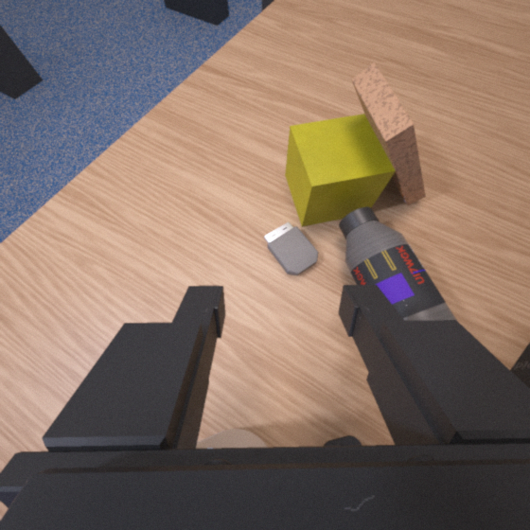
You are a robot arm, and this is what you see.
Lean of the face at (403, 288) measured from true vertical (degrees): 70°
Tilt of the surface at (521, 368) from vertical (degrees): 0°
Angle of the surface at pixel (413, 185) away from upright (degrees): 0°
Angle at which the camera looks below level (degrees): 68°
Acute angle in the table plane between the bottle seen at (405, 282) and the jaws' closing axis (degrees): 71°
